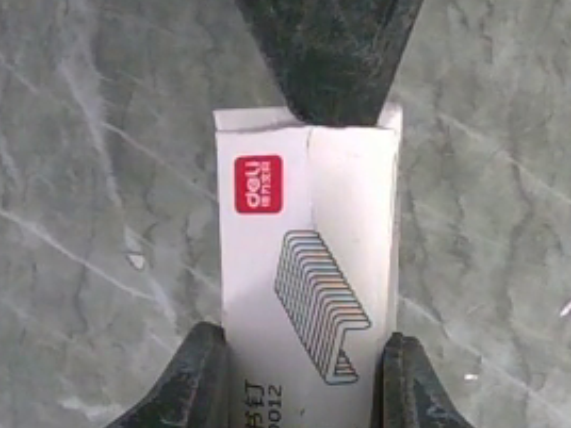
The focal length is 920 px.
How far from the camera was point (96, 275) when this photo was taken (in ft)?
0.611

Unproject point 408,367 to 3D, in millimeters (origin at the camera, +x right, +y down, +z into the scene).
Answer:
(16, 20, 121)

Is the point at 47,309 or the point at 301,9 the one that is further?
the point at 47,309

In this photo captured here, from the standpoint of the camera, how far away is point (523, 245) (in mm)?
177

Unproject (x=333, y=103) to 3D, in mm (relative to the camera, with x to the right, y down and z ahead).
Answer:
(7, -15, 127)

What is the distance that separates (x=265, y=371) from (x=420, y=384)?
2.8 cm

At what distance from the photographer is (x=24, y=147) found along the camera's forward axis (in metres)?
0.189

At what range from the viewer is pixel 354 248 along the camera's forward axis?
0.437 ft

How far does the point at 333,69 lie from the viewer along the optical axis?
0.409ft

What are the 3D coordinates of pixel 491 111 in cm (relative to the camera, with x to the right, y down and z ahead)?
(4.1, -2.0, 17.9)

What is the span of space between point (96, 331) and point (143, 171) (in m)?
0.033

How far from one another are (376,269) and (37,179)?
0.084 metres

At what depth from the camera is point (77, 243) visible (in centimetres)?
18.7

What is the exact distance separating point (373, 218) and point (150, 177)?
0.215 feet

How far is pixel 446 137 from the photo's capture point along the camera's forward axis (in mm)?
180

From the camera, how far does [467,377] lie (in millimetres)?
177

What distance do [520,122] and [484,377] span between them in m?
0.050

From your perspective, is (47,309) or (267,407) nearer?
(267,407)

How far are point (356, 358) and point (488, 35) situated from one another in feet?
0.258

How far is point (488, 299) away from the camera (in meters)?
0.177
